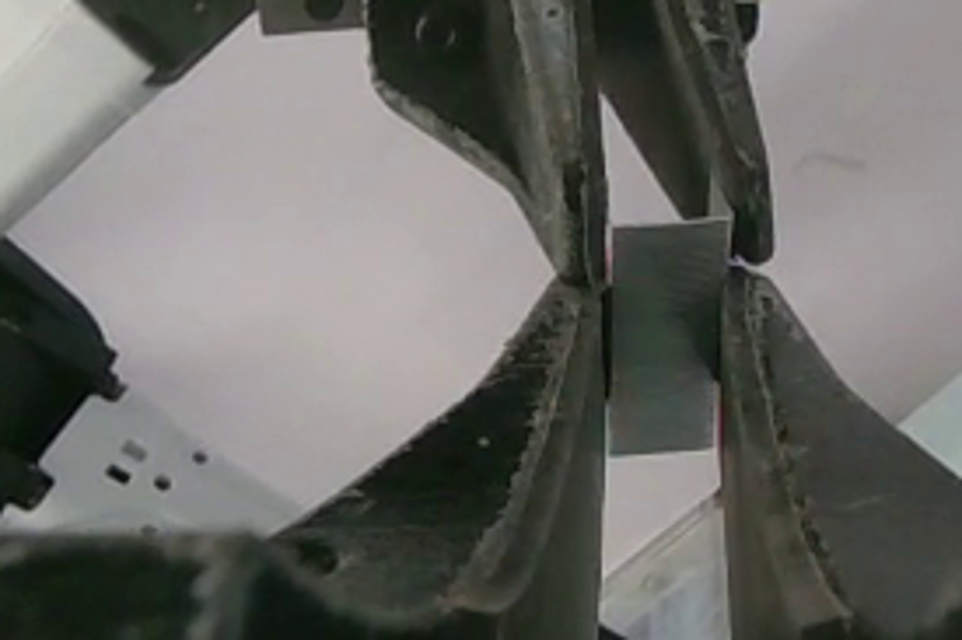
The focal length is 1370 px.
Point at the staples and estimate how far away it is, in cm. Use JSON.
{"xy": [662, 337], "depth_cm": 14.9}
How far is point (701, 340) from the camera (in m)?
0.149
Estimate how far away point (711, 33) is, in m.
0.168
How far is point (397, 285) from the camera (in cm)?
76.3
